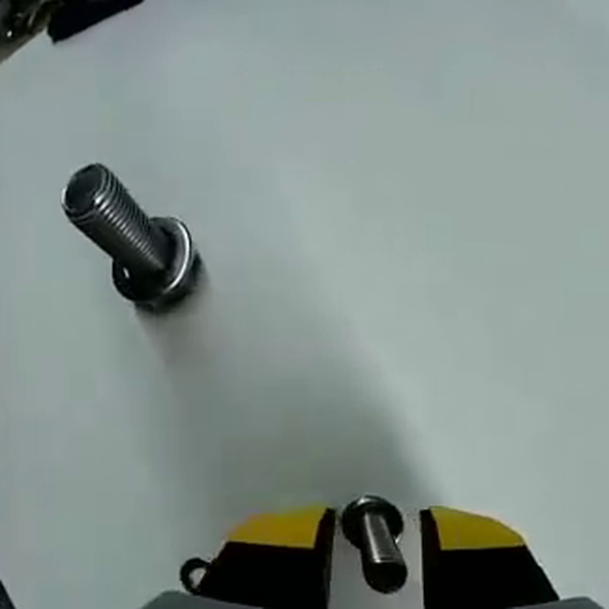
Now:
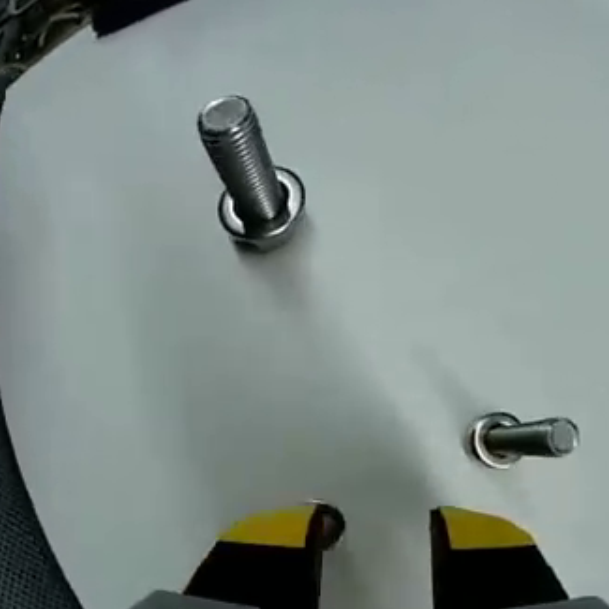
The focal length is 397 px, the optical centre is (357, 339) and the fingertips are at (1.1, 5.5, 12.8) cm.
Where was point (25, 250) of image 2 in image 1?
out of view
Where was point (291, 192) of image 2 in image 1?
[180, 244]
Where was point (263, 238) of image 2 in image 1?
[157, 295]
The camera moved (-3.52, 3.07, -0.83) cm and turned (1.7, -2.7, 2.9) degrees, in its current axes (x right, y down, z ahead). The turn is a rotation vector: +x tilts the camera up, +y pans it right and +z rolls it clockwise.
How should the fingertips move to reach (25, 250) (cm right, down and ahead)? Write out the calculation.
Same point in image 1: out of view, so can't triangulate
Depth by eye ≈ 17.3 cm
Right of the camera ≈ -20.2 cm
Down from the camera ≈ -5.5 cm
From the fingertips = (right, down, depth) - fingertips = (-20.2, -5.5, 17.3) - (1.1, 5.5, 12.8) = (-21.3, -11.0, 4.5) cm
Would the fingertips close on that exact spot? no
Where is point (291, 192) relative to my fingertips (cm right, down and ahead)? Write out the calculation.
Same point in image 1: (180, 244)
Lens distortion: too large to triangulate
Depth by eye ≈ 15.2 cm
Right of the camera ≈ -2.7 cm
Down from the camera ≈ -6.0 cm
From the fingertips = (right, down, depth) - fingertips = (-2.7, -6.0, 15.2) - (1.1, 5.5, 12.8) = (-3.8, -11.5, 2.4) cm
Would the fingertips close on that exact spot? no
